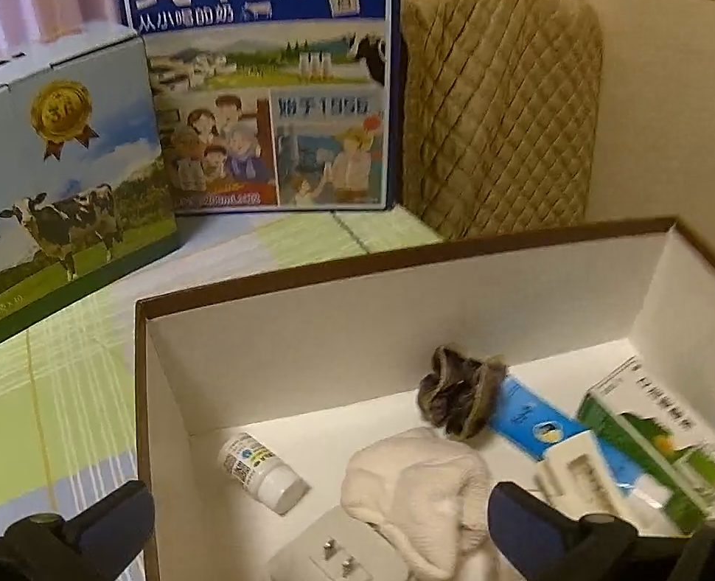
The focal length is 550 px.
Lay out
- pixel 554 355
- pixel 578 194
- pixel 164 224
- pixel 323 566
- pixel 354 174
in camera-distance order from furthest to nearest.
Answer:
pixel 578 194, pixel 354 174, pixel 164 224, pixel 554 355, pixel 323 566

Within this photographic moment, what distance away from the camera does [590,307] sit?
361 millimetres

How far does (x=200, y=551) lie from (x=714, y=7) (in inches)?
32.76

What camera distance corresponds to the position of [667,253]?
1.123ft

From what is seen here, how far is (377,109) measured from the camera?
456 mm

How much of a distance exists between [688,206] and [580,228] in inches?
22.06

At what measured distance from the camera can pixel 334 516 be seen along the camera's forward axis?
0.855ft

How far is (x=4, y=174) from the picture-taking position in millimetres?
328

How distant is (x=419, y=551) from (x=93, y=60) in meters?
0.37

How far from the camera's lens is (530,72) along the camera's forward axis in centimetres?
67.6

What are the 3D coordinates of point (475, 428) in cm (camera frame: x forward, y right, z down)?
(30.6, 6.8, 7.8)

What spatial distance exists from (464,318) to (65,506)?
0.895 feet

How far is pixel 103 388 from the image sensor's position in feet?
1.18

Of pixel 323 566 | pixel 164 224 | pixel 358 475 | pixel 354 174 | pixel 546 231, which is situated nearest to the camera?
pixel 323 566

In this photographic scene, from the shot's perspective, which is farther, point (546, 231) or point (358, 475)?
point (546, 231)

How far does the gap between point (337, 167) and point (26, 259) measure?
0.28 metres

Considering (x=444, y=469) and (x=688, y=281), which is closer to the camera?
(x=444, y=469)

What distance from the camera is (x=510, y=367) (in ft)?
1.24

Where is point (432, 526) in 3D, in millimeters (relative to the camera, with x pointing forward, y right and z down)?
(227, 34, 104)

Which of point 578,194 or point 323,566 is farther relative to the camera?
point 578,194

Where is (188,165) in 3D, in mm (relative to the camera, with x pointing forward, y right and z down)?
(482, -153, -117)

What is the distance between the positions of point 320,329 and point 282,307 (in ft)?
0.10

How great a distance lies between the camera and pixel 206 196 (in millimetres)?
505
